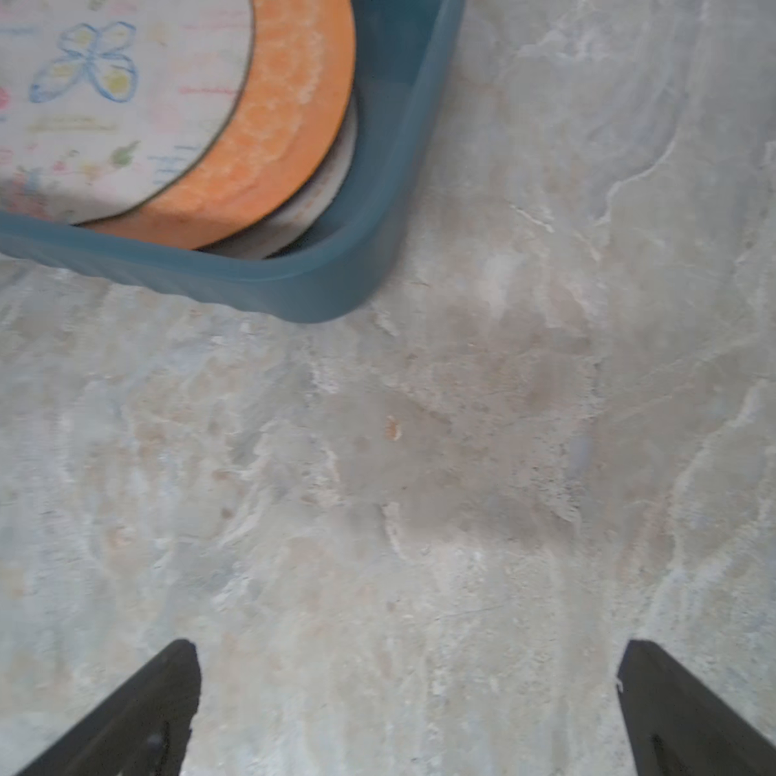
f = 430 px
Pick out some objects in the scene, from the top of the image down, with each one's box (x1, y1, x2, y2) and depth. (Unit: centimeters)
- orange plate: [85, 0, 355, 249], 22.0 cm
- beige plate: [203, 98, 358, 260], 22.3 cm

